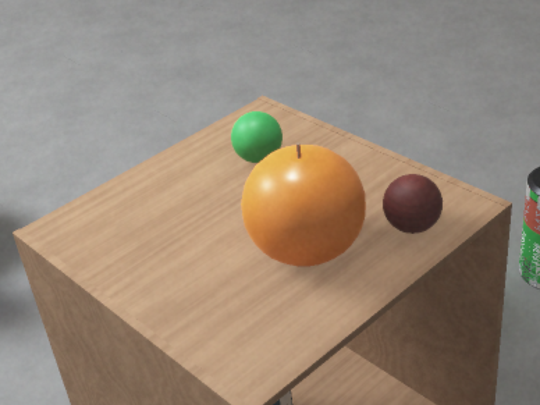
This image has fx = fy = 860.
range offset point (508, 336) behind the ball at pixel (412, 203) (inches) ... 11.2
d(point (213, 352), point (348, 255)) (inches) ... 4.6
distance from camera to point (212, 224) (inches) ... 24.0
point (348, 255) camera depth (inches) ... 22.4
